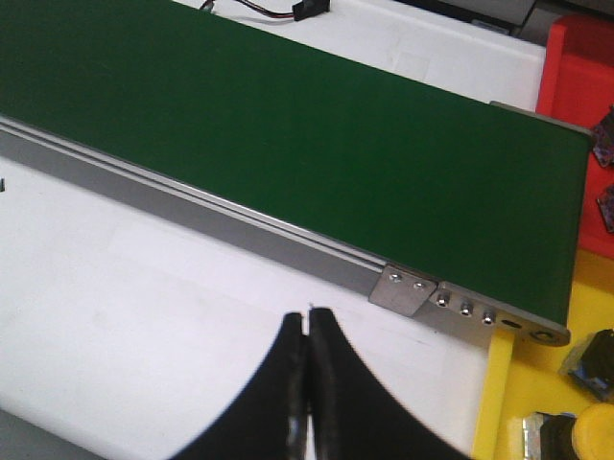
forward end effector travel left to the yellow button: 9.4 cm
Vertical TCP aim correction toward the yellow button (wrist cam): down
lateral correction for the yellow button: right 14.5 cm
